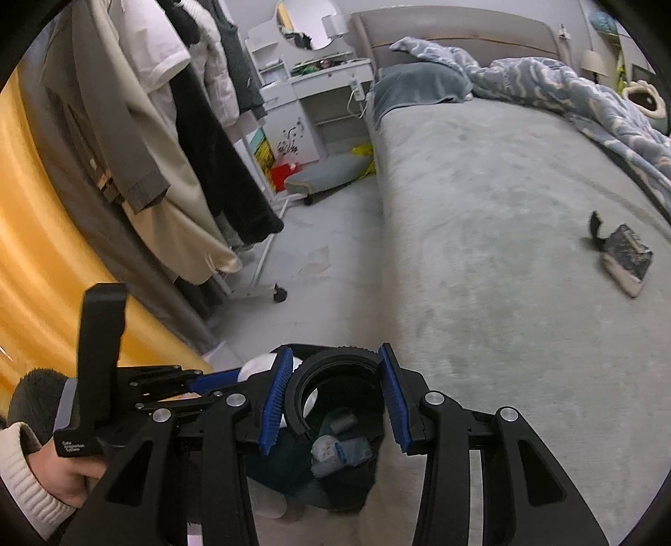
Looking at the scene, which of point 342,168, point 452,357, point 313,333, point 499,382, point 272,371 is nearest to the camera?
point 272,371

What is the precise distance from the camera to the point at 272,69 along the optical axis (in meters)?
1.276

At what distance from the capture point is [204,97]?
404 mm

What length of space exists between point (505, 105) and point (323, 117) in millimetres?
1269

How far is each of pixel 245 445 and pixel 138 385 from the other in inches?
6.13

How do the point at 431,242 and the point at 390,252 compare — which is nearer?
the point at 431,242

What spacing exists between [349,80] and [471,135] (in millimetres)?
1177

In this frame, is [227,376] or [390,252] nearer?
[227,376]

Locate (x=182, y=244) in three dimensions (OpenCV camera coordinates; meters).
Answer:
(-0.350, -0.089, 0.514)

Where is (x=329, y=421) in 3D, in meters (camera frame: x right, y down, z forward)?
(-0.013, 0.319, 0.532)

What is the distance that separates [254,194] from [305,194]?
757 millimetres

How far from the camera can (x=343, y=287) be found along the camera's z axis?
2.744 feet

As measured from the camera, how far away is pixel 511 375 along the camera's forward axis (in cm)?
12.5

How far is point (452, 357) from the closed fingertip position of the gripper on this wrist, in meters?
0.085

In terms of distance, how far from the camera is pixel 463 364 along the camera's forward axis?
14.9 cm

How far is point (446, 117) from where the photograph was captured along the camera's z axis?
0.531m

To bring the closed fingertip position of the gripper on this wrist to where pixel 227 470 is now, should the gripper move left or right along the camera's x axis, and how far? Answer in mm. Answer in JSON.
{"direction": "left", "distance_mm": 28}

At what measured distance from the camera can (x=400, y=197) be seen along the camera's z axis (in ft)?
1.133

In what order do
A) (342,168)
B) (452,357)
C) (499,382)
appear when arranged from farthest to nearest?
1. (342,168)
2. (452,357)
3. (499,382)

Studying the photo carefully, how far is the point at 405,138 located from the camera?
0.492 meters

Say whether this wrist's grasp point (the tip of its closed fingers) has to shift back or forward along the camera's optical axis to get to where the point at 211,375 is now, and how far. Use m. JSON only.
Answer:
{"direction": "forward", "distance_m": 0.065}

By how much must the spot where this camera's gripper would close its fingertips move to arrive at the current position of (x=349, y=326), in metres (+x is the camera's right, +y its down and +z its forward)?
(0.039, 0.086, 0.594)

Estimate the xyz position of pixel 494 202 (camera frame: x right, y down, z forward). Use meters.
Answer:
(0.183, -0.092, 0.243)

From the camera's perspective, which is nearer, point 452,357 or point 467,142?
point 452,357

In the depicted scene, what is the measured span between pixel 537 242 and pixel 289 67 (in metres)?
1.860

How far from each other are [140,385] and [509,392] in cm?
25.9

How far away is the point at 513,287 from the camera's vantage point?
0.541ft
